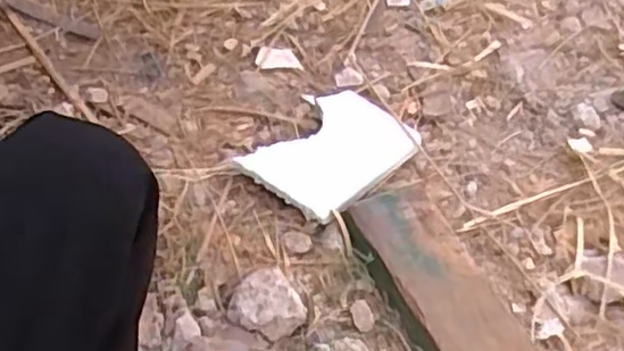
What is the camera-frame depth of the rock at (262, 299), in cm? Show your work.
Opposite edges: (249, 273), (289, 335)
Actual size across the view ≈ 8.8 cm
Apparent size = √((289 - 249)² + (335 - 273)²) = 74 px
Focal length ≈ 750 px
Distance from the camera = focal length · actual size / apparent size = 750 · 8.8 / 74 = 89.2 cm
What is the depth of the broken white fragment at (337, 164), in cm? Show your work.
Opposite edges: (232, 163), (420, 136)
Actual size across the view ≈ 27.1 cm
Apparent size = √((420 - 232)² + (163 - 136)²) = 190 px
Distance from the camera = focal length · actual size / apparent size = 750 · 27.1 / 190 = 107.0 cm
